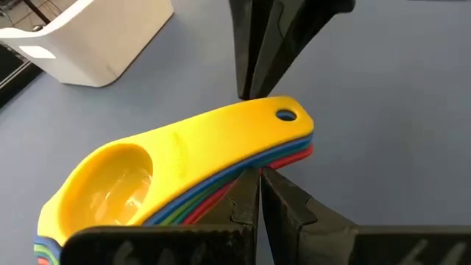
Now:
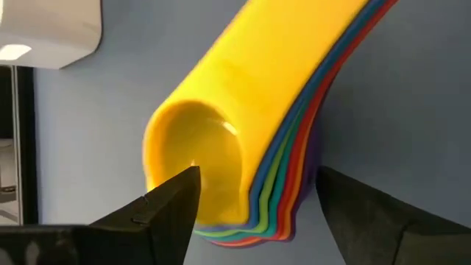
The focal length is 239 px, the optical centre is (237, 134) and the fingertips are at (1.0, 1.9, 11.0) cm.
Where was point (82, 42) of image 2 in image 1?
[95, 76]
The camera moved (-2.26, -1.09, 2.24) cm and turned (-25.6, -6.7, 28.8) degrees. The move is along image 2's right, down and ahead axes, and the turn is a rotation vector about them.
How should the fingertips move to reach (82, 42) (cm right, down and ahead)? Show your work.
Match in image 1: (95, 76)
Lens distortion: small
With the camera's turn undone = (95, 76) rotated by (25.6, 6.7, -28.8) degrees = (74, 39)
Shift in x = 74 − 82 = -8 px, too small to triangulate
Estimated depth ≈ 24.9 cm
Right of the camera ≈ -16.4 cm
Down from the camera ≈ -9.8 cm
Offset = (right, down, depth) − fingertips = (-16.4, -9.8, 24.9) − (1.0, 1.9, 11.0) = (-17.4, -11.7, 13.9) cm
Would the fingertips close on that exact spot? no
